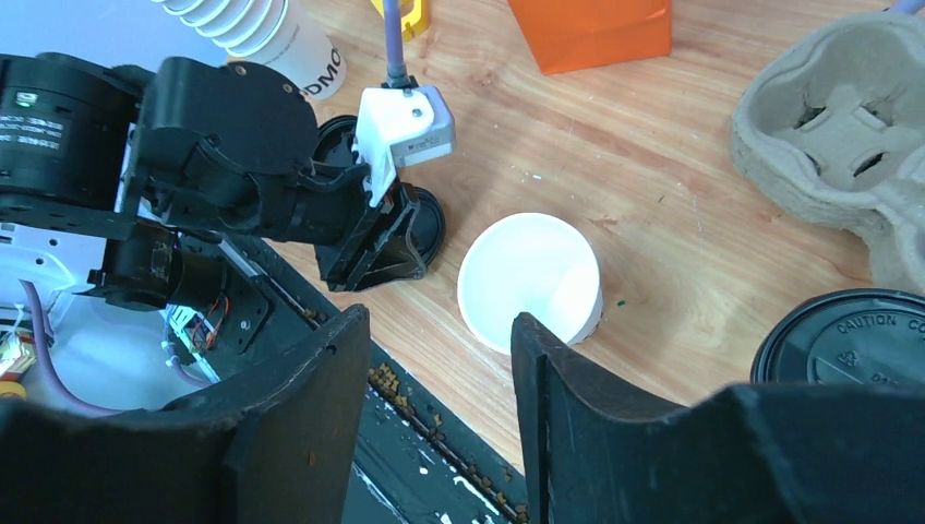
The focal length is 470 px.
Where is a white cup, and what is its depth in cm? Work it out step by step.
Location: (528, 270)
Endpoints: (457, 291), (599, 271)
Size in the image = √((599 − 457)² + (291 − 271)²) = 143 px
Actual size ≈ 8.8 cm
Depth = focal length × actual size / size in the image = 470 × 8.8 / 143 = 28.9 cm
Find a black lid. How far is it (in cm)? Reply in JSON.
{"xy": [849, 338], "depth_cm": 20.4}
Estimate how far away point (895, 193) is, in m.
0.237
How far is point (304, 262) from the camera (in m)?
0.515
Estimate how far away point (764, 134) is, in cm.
27.2
